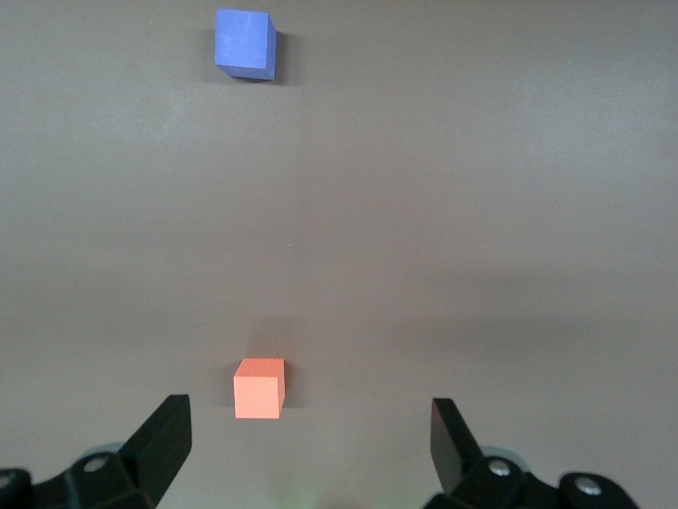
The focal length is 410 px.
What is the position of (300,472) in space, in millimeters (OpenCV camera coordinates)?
(-66, 344, 648)

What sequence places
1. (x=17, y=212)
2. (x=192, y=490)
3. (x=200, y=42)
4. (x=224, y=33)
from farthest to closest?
(x=192, y=490) → (x=17, y=212) → (x=200, y=42) → (x=224, y=33)

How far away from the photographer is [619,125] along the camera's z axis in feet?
1.779

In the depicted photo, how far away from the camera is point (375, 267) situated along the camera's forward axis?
58.1 centimetres

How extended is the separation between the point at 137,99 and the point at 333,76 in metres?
0.259

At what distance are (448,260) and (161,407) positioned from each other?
490mm

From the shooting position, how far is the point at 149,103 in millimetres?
535

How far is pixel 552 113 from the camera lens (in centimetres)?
53.9

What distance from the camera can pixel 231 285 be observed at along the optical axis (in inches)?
23.10

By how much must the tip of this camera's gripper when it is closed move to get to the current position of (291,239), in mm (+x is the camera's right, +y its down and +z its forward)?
(-59, -83, 409)

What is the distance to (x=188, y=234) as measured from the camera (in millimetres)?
571

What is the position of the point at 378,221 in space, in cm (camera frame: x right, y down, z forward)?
(5.1, -4.8, 56.8)

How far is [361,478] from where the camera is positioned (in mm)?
650

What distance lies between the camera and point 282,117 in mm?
540

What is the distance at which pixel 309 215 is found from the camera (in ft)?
1.858

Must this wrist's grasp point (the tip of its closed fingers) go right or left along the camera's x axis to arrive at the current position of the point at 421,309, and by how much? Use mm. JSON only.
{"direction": "right", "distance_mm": 126}

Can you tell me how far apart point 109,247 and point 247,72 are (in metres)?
0.310

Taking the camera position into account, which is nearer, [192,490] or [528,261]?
[528,261]

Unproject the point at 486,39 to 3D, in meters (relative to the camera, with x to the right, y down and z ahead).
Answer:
(0.186, -0.277, 0.521)

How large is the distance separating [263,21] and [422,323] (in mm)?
441

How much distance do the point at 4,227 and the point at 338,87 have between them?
50.1cm

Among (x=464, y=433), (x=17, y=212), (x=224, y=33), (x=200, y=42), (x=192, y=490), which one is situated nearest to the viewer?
(x=464, y=433)

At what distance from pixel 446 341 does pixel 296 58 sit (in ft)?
1.453

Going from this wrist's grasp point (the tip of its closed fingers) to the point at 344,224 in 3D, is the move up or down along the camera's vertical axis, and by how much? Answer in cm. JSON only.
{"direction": "up", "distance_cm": 10.4}

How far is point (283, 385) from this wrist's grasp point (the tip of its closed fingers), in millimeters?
459

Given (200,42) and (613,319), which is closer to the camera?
(200,42)

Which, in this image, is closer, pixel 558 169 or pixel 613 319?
pixel 558 169
